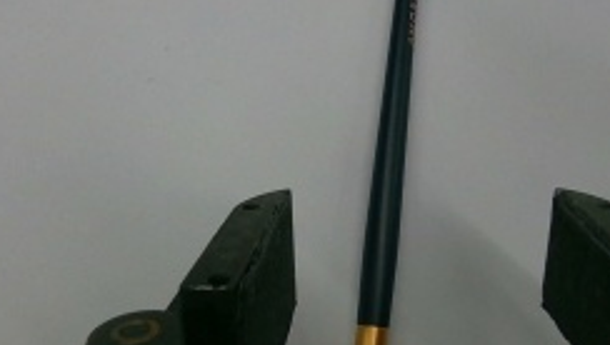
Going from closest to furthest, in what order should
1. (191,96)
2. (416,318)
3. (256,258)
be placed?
(256,258) → (416,318) → (191,96)

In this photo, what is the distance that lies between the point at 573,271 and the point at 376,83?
0.242ft

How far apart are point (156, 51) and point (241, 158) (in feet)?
0.12

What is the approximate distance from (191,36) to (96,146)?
0.04 metres

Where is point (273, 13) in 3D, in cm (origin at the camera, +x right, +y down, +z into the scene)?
(-0.8, -4.2, 14.9)

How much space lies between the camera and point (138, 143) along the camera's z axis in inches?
5.57

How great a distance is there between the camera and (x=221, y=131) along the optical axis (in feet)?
0.46

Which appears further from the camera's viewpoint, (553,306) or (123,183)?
(123,183)

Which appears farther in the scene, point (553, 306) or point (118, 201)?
point (118, 201)

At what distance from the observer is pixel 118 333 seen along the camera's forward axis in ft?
0.22

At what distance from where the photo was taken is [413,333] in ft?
0.40

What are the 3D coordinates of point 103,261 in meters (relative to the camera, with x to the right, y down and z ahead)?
(-0.047, 0.021, 0.134)

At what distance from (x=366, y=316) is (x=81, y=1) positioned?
0.11 m

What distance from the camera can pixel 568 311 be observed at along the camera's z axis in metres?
0.09

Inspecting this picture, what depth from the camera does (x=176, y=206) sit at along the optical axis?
5.35 inches

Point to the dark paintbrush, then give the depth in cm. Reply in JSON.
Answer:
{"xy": [393, 166], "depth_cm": 13.1}

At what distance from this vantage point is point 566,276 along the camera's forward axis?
0.281 ft

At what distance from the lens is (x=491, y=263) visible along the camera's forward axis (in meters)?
0.12
